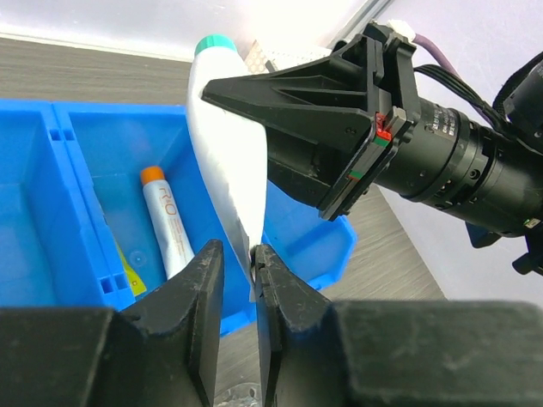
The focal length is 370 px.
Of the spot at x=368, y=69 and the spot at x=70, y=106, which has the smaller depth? the spot at x=368, y=69
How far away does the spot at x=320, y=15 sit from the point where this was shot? 0.749m
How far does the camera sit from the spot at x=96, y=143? 0.364m
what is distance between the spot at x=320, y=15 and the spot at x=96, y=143 0.567m
